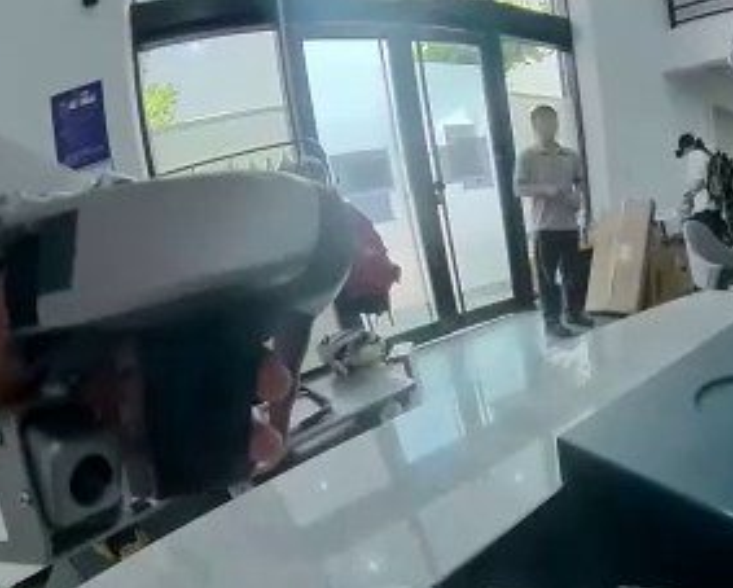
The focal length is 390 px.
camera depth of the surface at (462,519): 0.2 meters
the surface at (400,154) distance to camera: 3.1 meters
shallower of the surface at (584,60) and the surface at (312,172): The surface at (312,172)
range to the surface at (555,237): 2.5 meters
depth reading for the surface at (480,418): 0.3 meters
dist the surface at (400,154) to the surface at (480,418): 3.0 meters
